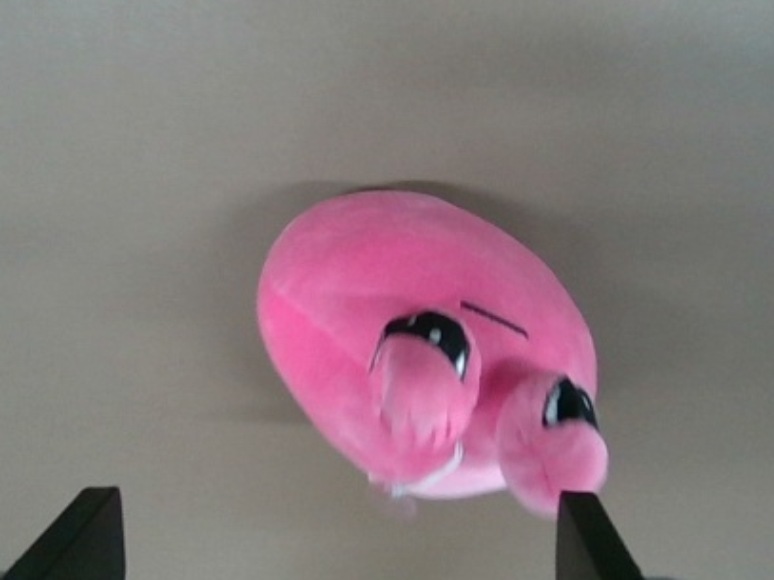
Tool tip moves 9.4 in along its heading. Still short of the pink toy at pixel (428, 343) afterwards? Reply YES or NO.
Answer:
NO.
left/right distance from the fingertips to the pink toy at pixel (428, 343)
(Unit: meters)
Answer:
Right by 0.026 m.
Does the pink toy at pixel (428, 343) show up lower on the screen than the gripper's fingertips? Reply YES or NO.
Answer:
NO.
